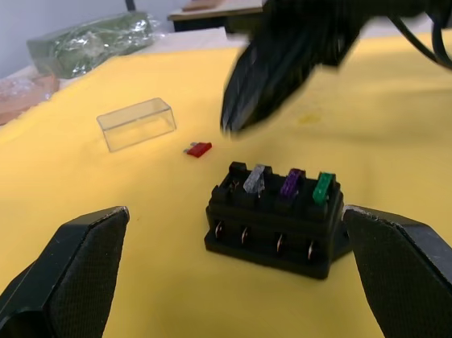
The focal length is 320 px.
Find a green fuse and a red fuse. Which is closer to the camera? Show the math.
Green fuse: pixel (321, 187), depth ≈ 14.4 cm
Red fuse: pixel (199, 149), depth ≈ 25.8 cm
Comparison: 14.4 < 25.8
Closer: green fuse
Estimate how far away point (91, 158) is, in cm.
28.6
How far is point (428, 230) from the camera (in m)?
0.072
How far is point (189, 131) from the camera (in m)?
0.295
